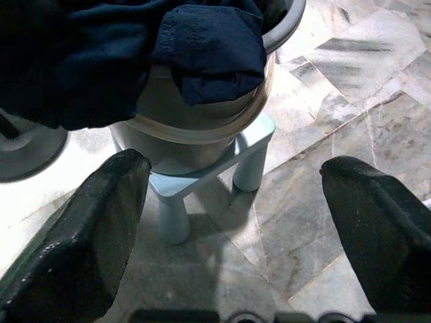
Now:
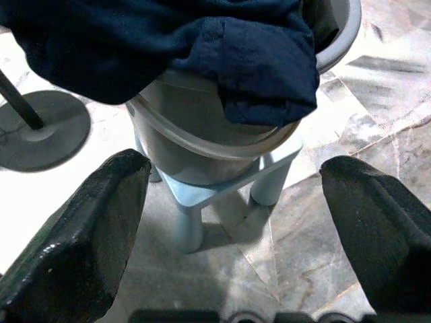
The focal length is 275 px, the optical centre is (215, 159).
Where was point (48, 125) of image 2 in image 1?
[23, 133]
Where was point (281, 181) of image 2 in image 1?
[260, 165]
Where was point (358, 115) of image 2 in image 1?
[331, 96]
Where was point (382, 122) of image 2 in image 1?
[354, 101]
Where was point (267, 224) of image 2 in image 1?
[252, 209]
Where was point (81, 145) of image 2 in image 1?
[61, 149]
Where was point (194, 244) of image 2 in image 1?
[182, 235]
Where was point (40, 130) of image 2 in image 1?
[16, 139]
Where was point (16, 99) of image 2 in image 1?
out of view
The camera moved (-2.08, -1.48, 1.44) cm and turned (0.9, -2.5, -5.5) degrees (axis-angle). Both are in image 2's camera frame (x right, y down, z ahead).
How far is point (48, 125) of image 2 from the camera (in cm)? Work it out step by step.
Match in image 1: (23, 133)
Lens distortion: small
With the camera's turn undone = (23, 133) rotated by (-0.9, 2.5, 5.5) degrees = (44, 121)
Shift in x = 44 - 48 = -4 px, too small to triangulate
Depth ≈ 81.3 cm
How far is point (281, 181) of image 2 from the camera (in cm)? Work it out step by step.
Match in image 1: (260, 165)
Lens distortion: small
With the camera's turn undone = (260, 165) rotated by (-0.9, 2.5, 5.5) degrees = (271, 174)
Shift in x = 271 - 281 = -10 px
Pixels from centre = 271 - 215 = 56 px
Depth = (focal length * move right - pixels from centre * move ahead) / shift = (275 * (-2.08) - 56 * 1.44) / (-10) = (-572 - 80.64) / (-10) = -652.64 / (-10) = 65.3 cm
